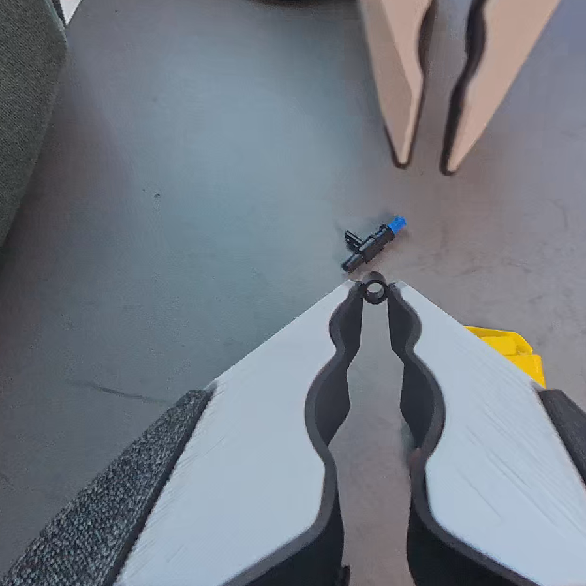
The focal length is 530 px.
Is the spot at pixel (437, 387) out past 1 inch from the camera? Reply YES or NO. YES.
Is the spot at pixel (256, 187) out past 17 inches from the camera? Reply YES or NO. NO.
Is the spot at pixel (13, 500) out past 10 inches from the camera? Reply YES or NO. NO.
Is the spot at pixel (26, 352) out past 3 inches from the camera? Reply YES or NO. YES.
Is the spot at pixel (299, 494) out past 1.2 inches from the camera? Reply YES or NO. YES.
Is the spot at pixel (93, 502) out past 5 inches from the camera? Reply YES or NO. NO.
